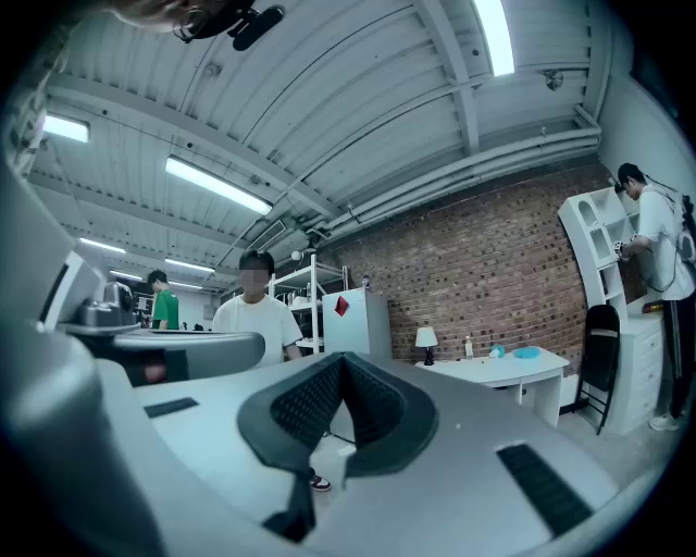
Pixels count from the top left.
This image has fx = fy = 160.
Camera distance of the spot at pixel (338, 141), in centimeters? 141.4 centimeters
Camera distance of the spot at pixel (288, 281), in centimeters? 219.4 centimeters
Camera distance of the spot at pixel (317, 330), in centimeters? 162.9 centimeters
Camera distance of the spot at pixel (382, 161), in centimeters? 167.1 centimeters
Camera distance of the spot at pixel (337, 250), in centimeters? 261.0 centimeters
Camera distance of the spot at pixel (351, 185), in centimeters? 202.3 centimeters
